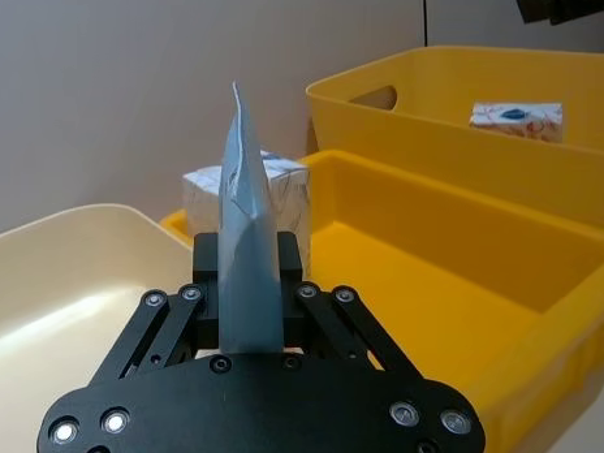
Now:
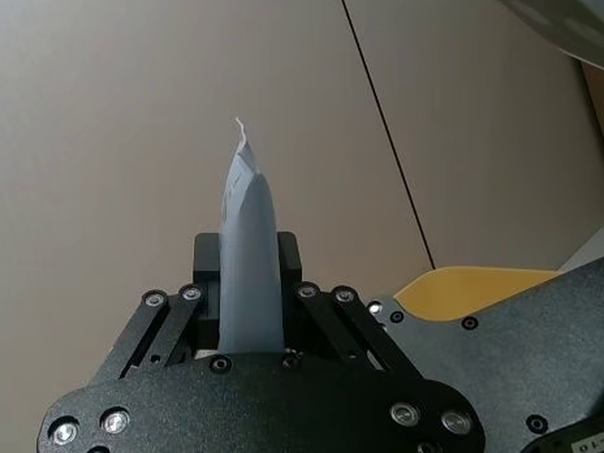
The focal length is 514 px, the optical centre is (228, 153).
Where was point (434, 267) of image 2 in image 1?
[426, 47]
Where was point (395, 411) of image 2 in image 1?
on the gripper
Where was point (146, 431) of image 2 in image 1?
on the gripper
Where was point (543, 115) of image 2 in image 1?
out of view
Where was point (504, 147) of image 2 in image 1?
out of view
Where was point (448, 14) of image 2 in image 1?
out of view
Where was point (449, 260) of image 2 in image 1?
[443, 45]
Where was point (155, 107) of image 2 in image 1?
out of view
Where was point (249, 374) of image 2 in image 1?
on the gripper
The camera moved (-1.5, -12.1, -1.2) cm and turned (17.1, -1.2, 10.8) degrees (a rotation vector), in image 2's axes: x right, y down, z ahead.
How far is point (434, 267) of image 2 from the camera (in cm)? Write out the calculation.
Same point in image 1: (426, 47)
Lens distortion: small
Corrected for the turn = (426, 47) rotated by (-17.1, 1.2, -10.8) degrees = (424, 165)
Shift in y = 165 - 267 = -102 px
Pixels from centre = 165 - 153 = 12 px
Depth = (focal length * move down - pixels from centre * move ahead) / shift = (514 * (-12.1) - 12 * (-1.2)) / (-102) = (-6219.4 - (-14.4)) / (-102) = -6205 / (-102) = 60.8 cm
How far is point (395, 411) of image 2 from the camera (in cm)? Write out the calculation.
Same point in image 1: it moves with the camera, so can't triangulate
Depth ≈ 10.5 cm
